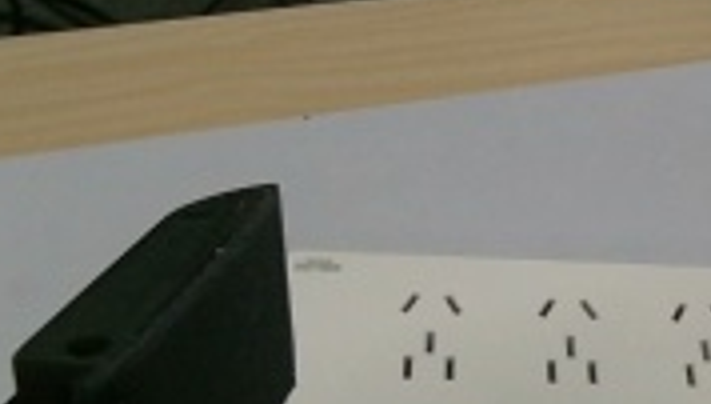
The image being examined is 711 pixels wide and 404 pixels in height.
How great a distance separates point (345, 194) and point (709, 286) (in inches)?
5.59

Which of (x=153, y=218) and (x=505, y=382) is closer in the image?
(x=505, y=382)

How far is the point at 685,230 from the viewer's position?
321mm

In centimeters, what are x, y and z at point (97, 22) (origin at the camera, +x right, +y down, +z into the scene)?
(-40.6, -29.2, 154.7)

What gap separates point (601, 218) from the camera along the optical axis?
328mm

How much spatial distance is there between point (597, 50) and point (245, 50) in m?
0.171

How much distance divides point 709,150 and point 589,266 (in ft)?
0.345

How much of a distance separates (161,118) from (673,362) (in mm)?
248

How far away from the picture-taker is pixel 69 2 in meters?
1.578

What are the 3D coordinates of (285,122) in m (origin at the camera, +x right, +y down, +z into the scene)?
(-0.026, -0.032, 0.371)

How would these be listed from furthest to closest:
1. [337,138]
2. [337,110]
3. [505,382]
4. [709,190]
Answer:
[337,110], [337,138], [709,190], [505,382]

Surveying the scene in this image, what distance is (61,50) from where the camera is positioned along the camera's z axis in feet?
1.440

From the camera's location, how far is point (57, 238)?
1.104 feet

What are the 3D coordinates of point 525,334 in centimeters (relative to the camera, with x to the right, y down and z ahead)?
(5.3, 4.2, 26.8)

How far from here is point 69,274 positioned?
1.068 feet

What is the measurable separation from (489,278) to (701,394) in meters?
0.077

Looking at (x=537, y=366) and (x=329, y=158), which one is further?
(x=329, y=158)

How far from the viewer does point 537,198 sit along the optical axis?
33.7 cm

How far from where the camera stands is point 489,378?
0.259 m

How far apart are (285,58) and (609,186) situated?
0.172 meters

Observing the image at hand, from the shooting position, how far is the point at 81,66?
43.1 centimetres

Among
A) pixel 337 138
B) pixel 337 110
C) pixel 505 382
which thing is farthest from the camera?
pixel 337 110

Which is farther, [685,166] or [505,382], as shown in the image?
[685,166]
